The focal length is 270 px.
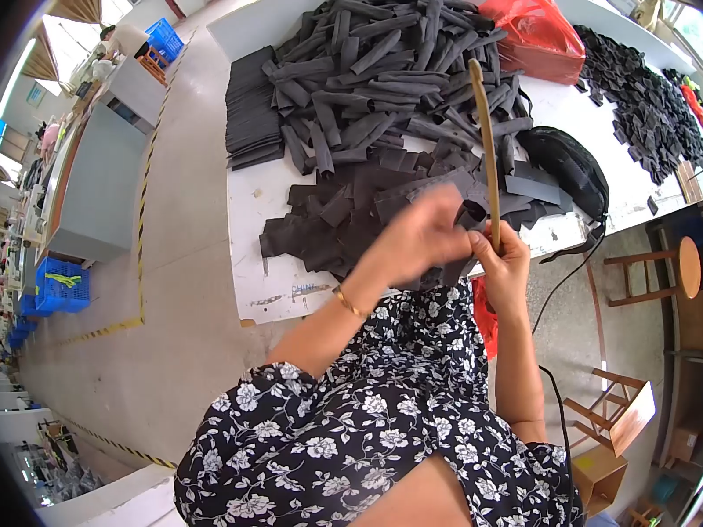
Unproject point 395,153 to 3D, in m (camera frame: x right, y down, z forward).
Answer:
(0.092, -0.237, 0.541)

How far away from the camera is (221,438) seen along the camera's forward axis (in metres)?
0.198

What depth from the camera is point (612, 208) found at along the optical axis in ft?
1.466

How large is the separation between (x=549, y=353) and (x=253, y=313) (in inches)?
54.18

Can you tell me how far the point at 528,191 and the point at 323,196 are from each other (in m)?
0.437

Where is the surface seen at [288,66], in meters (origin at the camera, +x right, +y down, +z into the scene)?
(-0.162, -0.472, 0.514)

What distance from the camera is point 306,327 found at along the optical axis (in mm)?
342

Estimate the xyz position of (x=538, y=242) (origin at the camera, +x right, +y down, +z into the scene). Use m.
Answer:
(0.400, -0.048, 0.481)

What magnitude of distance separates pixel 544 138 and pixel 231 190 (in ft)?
2.591

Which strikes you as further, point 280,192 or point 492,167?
point 280,192

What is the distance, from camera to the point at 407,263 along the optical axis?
0.984ft

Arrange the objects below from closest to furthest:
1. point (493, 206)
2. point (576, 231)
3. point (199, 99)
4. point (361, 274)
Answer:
1. point (493, 206)
2. point (361, 274)
3. point (576, 231)
4. point (199, 99)

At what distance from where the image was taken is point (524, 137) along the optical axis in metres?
0.510

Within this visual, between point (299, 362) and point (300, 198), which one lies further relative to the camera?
point (300, 198)

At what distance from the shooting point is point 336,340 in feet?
1.127

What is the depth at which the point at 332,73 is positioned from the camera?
519 mm

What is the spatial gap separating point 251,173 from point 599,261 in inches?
69.42

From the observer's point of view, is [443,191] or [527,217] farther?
[527,217]

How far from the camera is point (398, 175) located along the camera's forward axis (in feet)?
1.594

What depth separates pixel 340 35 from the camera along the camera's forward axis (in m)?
0.455

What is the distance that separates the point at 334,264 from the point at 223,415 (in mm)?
354

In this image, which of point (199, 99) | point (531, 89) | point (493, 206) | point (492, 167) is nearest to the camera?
point (492, 167)

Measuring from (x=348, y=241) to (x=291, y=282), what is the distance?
0.151m
